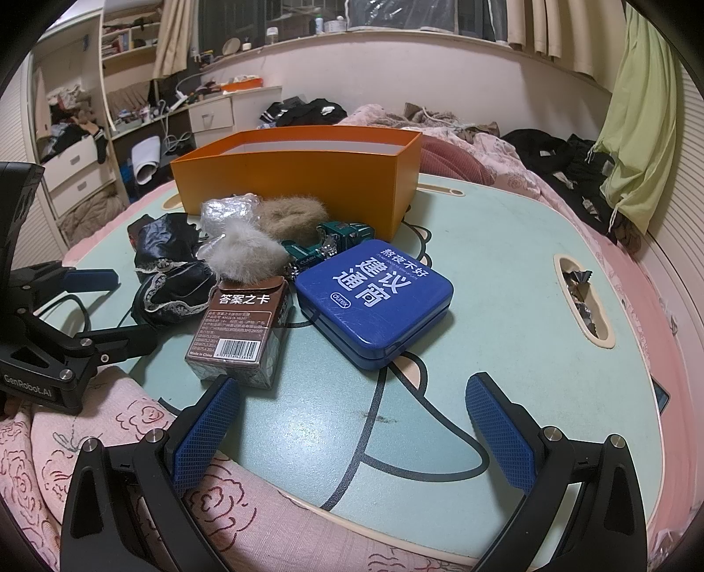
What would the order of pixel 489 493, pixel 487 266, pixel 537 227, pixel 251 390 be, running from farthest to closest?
pixel 537 227 → pixel 487 266 → pixel 251 390 → pixel 489 493

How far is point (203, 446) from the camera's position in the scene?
7.1 centimetres

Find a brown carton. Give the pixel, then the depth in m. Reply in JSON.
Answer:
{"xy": [242, 330], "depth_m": 0.114}

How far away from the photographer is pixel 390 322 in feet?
0.380

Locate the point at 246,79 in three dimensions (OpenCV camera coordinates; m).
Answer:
(-0.600, -1.239, 1.065)

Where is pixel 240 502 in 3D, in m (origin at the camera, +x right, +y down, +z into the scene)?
(-0.038, 0.068, 0.066)

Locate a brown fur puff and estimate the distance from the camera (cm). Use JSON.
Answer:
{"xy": [293, 215], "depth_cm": 17.3}

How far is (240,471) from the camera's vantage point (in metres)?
0.080

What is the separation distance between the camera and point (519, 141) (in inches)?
33.82

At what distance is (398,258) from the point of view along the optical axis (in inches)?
5.81

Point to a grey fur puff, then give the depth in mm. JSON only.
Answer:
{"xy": [247, 254], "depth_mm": 130}

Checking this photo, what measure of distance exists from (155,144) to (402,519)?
6.686ft

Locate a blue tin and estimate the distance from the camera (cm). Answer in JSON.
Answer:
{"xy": [374, 298], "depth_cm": 12.5}

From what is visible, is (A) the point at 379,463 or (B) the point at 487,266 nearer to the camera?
(A) the point at 379,463

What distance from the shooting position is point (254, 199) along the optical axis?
6.87 inches

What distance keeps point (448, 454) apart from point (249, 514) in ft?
0.256

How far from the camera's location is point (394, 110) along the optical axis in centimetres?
109.4

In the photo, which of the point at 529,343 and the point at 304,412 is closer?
the point at 304,412

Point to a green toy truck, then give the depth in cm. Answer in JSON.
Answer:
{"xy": [326, 241], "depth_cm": 16.7}

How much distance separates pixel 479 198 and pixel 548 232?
8.8 centimetres

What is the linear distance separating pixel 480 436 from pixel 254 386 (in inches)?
3.96

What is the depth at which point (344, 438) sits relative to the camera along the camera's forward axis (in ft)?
0.324
